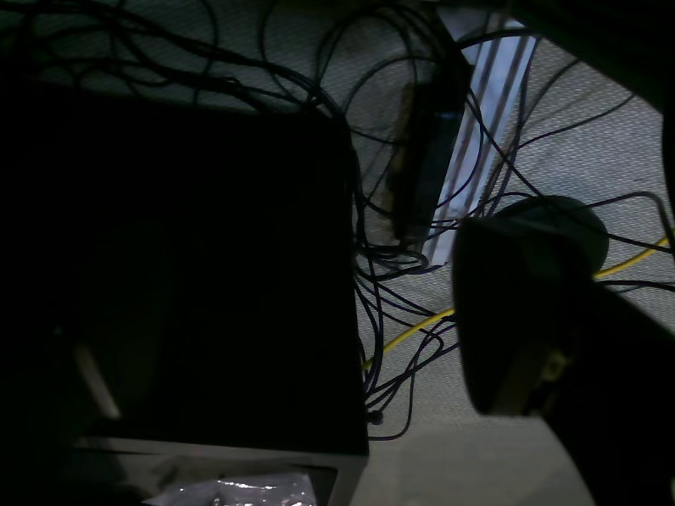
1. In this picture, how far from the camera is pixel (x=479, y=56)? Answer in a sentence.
In this image, the depth of pixel (x=479, y=56) is roughly 61.6 cm.
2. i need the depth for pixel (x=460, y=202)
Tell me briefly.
From the lens, pixel (x=460, y=202) is about 73.1 cm away.
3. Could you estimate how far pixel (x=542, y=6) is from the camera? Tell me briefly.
Pixel (x=542, y=6) appears at a camera distance of 47.0 cm.
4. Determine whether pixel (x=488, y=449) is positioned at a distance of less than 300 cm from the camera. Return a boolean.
True
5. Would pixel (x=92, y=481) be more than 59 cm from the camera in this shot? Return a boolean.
False
